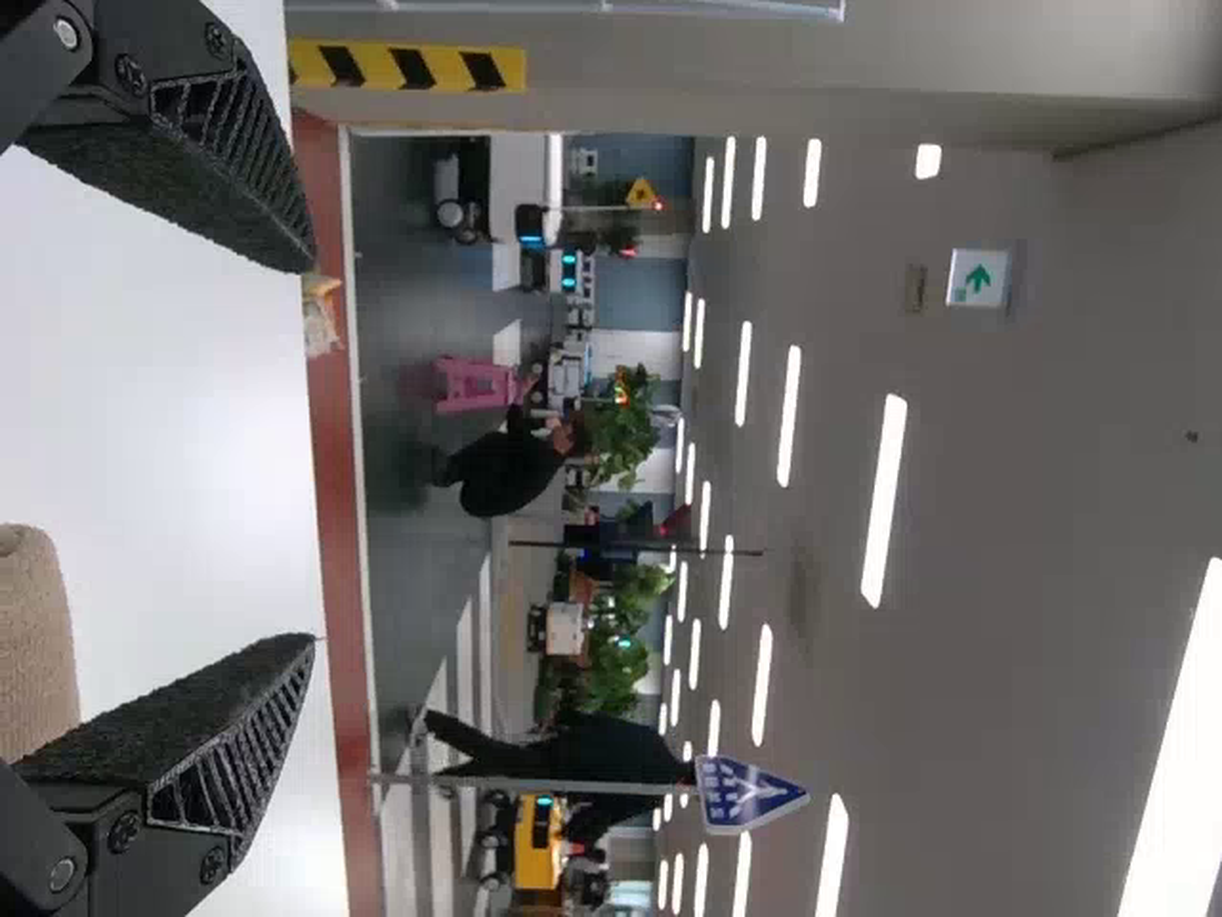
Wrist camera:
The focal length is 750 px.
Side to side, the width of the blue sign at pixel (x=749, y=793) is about 0.5 m.
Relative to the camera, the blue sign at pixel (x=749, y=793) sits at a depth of 3.4 m.
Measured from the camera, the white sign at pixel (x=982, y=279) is 3.0 m away.
